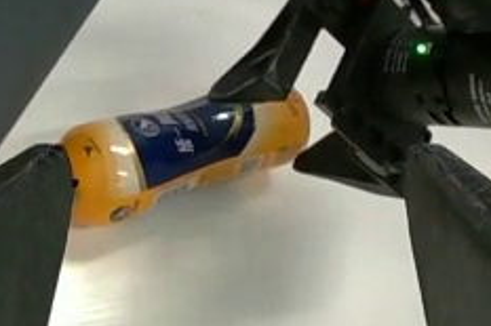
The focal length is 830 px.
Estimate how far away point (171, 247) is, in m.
0.518
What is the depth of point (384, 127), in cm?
47.5
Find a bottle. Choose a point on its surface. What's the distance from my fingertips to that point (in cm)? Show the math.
Where the fingertips would meet: pixel (234, 158), depth ≈ 14.9 cm
Bottle: pixel (138, 160), depth ≈ 46.1 cm
Ahead = object depth − fingertip depth = 46.1 − 14.9 = 31.2 cm
Right of the fingertips ≈ -6.6 cm
Down from the fingertips ≈ 3.5 cm
Total distance = √(ahead² + right² + down²) = √(31.2² + (-6.6)² + 3.5²) = 32.1 cm
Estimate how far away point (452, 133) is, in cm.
75.2
